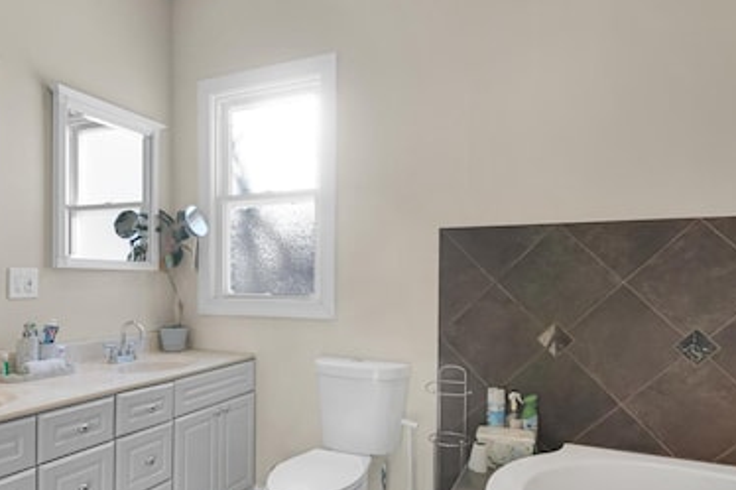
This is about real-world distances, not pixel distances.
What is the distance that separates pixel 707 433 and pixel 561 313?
628mm

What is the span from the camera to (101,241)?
2.35 m

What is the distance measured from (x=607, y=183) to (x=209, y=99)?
78.9 inches

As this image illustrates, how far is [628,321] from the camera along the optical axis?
2.00m

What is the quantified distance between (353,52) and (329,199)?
28.0 inches

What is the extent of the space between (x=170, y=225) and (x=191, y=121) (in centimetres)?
60

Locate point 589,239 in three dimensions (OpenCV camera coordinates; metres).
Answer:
(0.86, -0.01, 2.07)

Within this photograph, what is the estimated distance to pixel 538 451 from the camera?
6.66 ft

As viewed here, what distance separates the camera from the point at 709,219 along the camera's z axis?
76.3 inches

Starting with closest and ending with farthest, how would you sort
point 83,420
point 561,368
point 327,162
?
point 83,420 → point 561,368 → point 327,162

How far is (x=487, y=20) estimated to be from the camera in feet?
7.49

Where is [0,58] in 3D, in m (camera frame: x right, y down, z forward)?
(-1.48, -0.75, 1.95)

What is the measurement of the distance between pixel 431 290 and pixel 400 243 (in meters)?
0.26

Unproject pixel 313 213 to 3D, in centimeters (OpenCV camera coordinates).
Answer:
(-29, -15, 259)

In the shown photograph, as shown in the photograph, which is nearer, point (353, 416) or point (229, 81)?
point (353, 416)

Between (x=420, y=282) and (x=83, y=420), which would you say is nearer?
(x=83, y=420)

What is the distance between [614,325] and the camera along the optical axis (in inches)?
79.2

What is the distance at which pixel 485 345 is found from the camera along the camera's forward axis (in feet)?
7.16

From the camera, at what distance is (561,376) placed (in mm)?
2061

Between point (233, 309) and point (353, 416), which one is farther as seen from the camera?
point (233, 309)

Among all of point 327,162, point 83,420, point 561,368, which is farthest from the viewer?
point 327,162

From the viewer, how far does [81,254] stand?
224cm

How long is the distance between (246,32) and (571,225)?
188 cm
